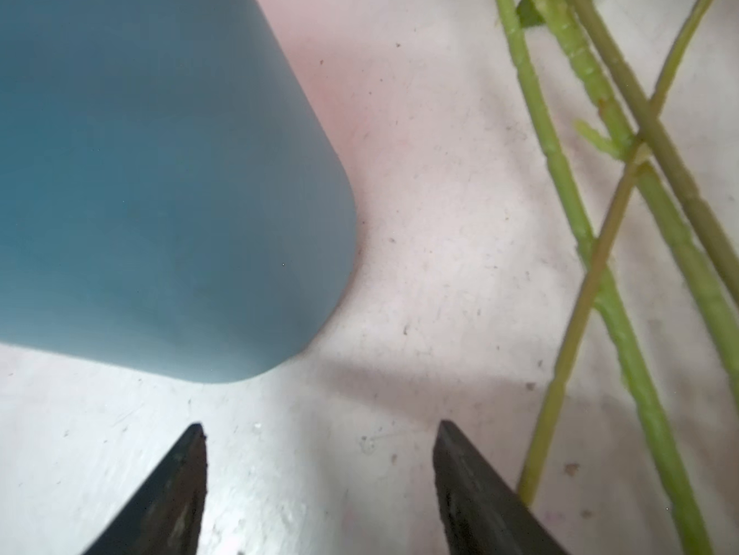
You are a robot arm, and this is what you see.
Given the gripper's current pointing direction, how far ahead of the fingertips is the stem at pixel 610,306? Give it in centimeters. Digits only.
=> 2.8
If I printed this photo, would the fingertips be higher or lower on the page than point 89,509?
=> Higher.
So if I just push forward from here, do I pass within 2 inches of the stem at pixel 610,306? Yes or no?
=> No.
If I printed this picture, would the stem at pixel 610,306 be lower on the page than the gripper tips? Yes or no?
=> No.
